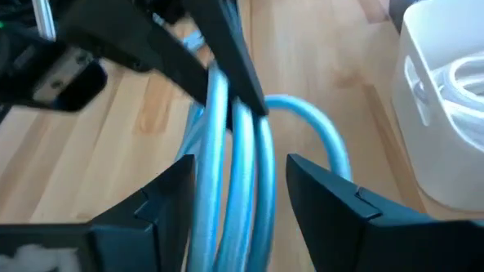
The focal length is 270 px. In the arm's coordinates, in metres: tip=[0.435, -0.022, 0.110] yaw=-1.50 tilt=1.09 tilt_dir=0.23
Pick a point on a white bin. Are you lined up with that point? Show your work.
White bin: at (443, 26)
Where the gripper would land if lowered vertically: (247, 168)
Offset right in the picture ≈ 0.150 m
Offset up in the picture ≈ 0.133 m
Picture right, in the arm's axes = (cos(yaw), sin(yaw)) = (cos(-1.50), sin(-1.50)) = (0.071, -0.997)
Picture up, in the arm's axes = (-sin(yaw), cos(yaw)) = (0.997, 0.071)
Move = offset right * picture right + offset up * picture up = 0.150 * (0.071, -0.997) + 0.133 * (0.997, 0.071) = (0.143, -0.140) m
New position = tip + move = (0.435, -0.022) + (0.143, -0.140) = (0.578, -0.162) m
Distance to move = sqrt(0.143^2 + (-0.140)^2) = 0.200 m
Lined up (within 0.02 m)? 0.200 >= 0.02, so no
